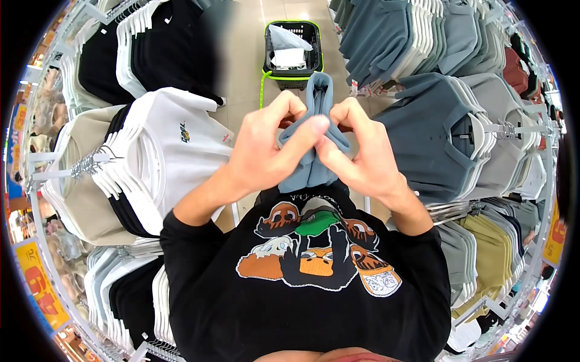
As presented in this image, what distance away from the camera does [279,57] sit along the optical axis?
3.601 feet

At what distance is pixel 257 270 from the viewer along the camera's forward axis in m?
0.25

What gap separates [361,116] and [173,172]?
20.26 inches

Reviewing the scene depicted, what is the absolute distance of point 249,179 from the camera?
200 mm

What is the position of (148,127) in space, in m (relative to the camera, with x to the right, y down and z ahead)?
(-0.368, -0.141, 0.374)

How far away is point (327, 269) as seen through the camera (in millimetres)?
229

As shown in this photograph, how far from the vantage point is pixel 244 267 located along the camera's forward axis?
0.879ft

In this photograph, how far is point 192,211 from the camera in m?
0.26

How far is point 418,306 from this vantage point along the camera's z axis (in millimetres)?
159

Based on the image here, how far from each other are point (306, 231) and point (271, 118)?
0.23m

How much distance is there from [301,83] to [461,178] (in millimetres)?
1124

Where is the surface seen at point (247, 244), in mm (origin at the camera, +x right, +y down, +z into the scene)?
(-74, 117, 324)

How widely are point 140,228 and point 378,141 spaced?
0.62 meters

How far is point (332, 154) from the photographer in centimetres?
17.6

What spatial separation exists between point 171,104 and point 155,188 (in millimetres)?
262

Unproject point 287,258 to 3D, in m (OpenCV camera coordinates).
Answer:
(0.000, 0.118, 0.264)

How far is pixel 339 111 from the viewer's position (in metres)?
0.17
